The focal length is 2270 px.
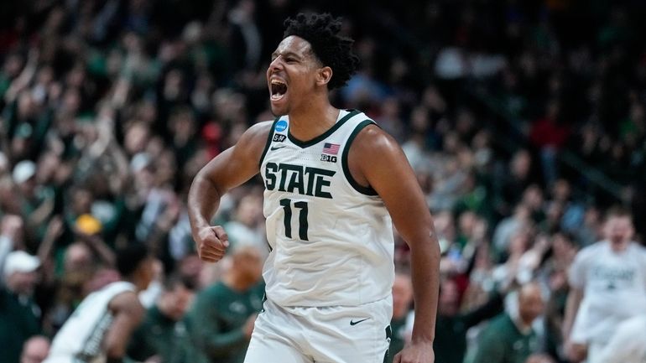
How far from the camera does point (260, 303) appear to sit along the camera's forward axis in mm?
16828

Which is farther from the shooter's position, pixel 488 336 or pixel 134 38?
pixel 134 38

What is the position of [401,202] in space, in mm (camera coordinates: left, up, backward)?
(-322, -86, -9312)

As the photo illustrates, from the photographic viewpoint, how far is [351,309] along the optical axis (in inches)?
373

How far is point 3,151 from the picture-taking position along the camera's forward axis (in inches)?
1000

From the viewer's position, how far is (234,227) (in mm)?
23203

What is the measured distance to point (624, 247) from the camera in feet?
61.2

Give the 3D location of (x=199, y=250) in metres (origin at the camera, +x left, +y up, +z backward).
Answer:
(0.51, -0.29, -9.45)

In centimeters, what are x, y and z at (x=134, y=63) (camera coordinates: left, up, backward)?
(254, 159, -3061)

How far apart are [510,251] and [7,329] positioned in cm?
1041

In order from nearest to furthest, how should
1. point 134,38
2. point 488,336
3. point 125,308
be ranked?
point 125,308 < point 488,336 < point 134,38

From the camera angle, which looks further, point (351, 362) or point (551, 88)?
point (551, 88)

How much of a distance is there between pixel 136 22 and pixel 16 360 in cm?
1741

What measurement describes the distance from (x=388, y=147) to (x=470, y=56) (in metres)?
26.8

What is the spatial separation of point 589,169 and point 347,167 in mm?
22079

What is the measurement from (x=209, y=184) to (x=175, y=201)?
1445cm

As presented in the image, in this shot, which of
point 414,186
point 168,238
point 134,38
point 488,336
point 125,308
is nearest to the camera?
point 414,186

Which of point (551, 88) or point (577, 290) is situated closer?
point (577, 290)

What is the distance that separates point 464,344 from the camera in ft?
53.6

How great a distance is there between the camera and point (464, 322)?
1677 centimetres

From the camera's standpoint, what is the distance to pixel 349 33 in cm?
3453

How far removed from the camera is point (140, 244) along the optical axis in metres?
14.6

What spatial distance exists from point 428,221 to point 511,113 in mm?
24847
